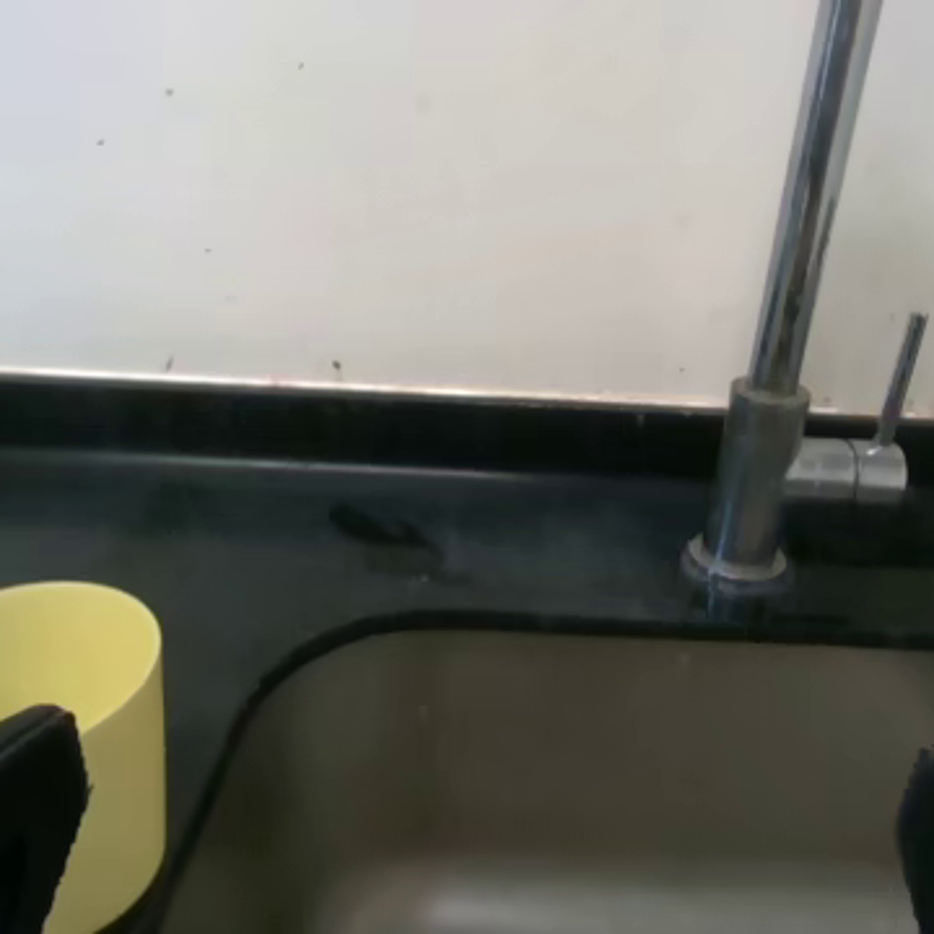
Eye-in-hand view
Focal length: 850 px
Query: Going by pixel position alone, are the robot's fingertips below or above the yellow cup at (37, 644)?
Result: below
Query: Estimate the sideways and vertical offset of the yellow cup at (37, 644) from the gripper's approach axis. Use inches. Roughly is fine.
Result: left by 6 in / down by 4 in
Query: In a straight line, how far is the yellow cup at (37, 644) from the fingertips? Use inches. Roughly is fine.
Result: about 9 in
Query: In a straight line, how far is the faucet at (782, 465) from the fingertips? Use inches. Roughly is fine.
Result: about 13 in
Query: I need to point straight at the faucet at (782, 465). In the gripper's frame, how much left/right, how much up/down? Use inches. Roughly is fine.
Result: right by 5 in / down by 4 in
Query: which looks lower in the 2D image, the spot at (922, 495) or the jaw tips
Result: the jaw tips
